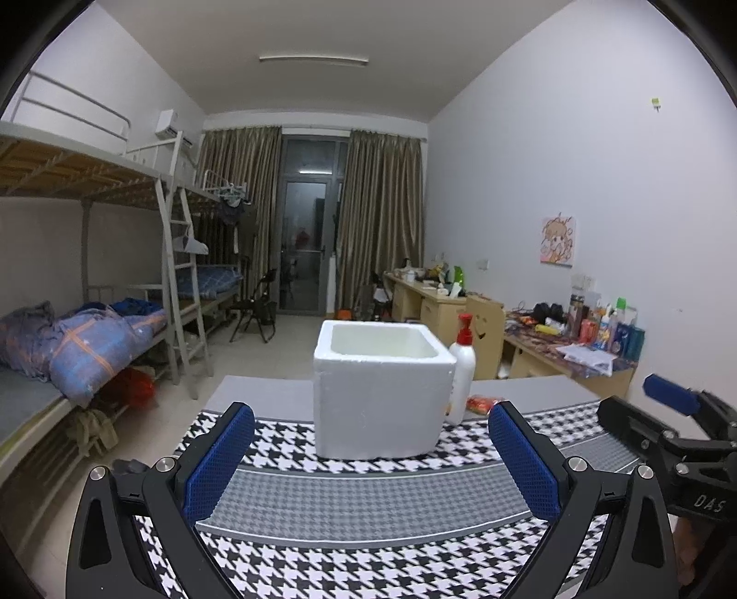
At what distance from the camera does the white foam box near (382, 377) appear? 33.6 cm
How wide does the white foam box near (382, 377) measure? 17.3 cm
